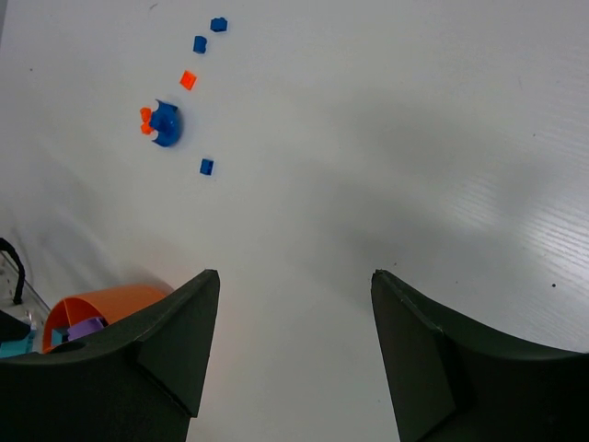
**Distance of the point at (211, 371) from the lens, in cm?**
about 39.7 cm

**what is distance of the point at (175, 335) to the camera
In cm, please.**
about 9.6 cm

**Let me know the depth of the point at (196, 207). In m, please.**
about 0.396 m

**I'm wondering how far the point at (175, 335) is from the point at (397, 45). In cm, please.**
about 27.5 cm

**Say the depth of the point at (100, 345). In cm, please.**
about 7.5 cm

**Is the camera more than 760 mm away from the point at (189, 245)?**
no

